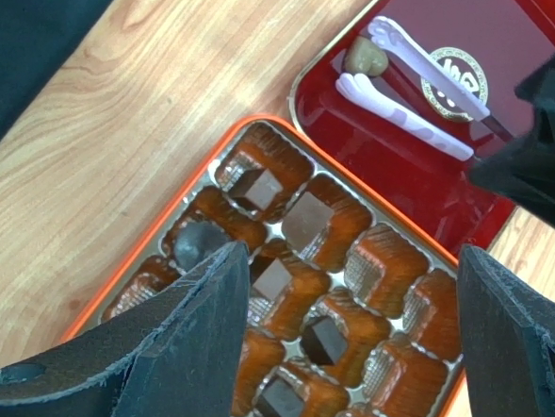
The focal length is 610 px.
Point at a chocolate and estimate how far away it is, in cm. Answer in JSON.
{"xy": [323, 341], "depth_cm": 33.6}
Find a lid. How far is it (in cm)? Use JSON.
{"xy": [474, 2], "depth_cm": 45.9}
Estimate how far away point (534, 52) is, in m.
0.47
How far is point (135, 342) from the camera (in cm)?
8.4
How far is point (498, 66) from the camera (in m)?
0.46
